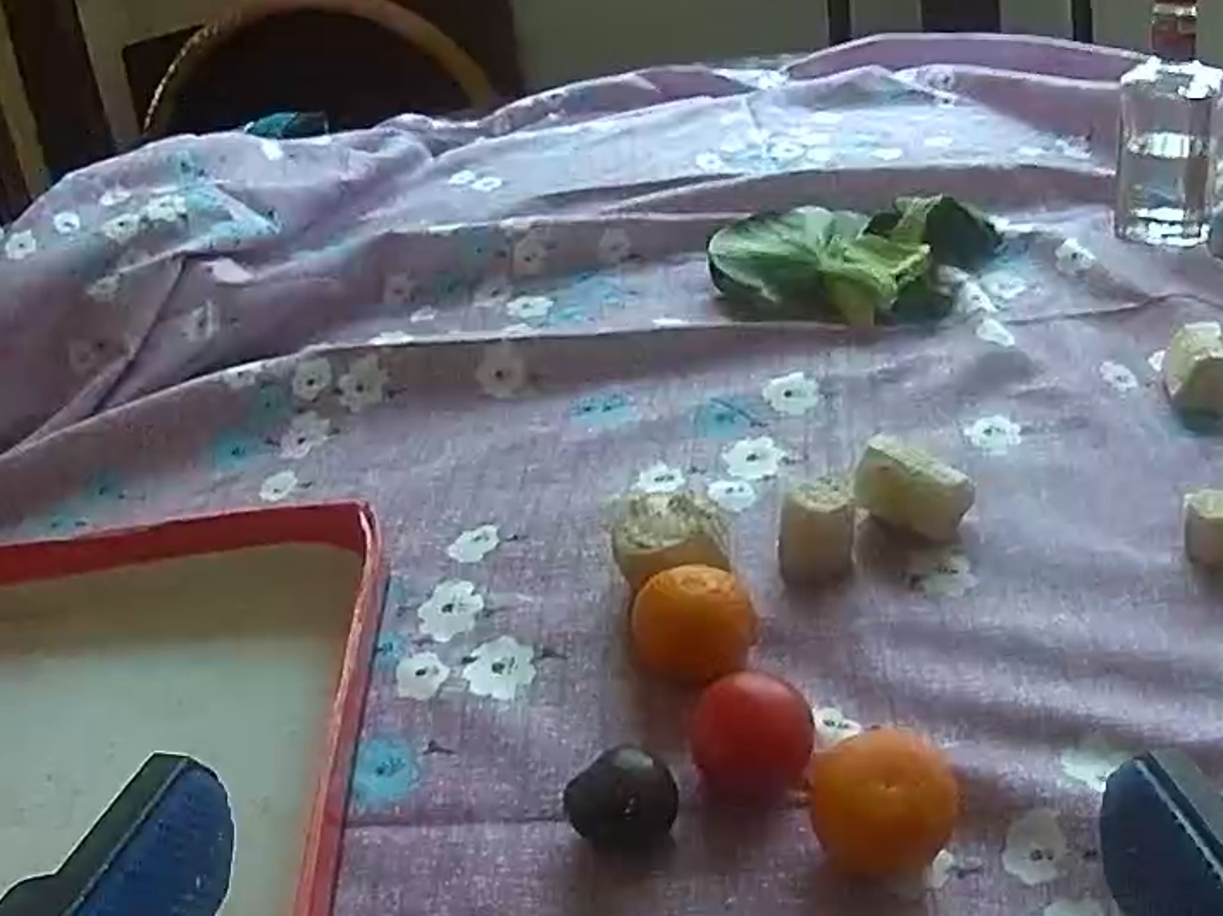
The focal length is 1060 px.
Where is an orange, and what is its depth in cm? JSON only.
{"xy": [886, 787], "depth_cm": 23.4}
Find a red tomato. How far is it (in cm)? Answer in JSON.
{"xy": [751, 725], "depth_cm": 26.1}
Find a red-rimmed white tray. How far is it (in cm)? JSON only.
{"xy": [24, 679], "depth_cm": 33.1}
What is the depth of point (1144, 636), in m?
0.294
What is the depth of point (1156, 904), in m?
0.091
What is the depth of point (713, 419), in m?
0.421
